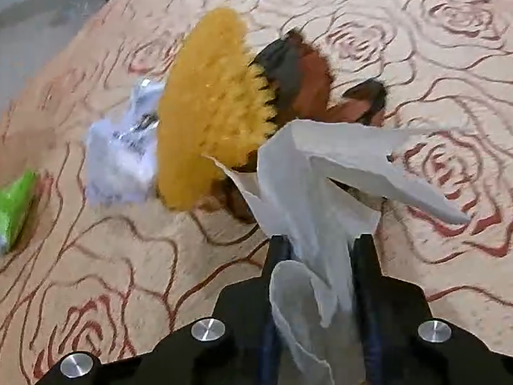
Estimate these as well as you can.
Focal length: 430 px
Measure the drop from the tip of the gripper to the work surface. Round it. 4 centimetres
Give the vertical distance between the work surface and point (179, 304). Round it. 0 centimetres
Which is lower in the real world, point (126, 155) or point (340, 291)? point (126, 155)
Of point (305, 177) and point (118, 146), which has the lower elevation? point (118, 146)
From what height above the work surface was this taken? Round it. 15 centimetres
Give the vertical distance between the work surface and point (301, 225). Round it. 6 centimetres
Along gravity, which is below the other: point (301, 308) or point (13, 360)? point (13, 360)
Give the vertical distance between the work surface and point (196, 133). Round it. 6 centimetres
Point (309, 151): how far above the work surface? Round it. 7 centimetres
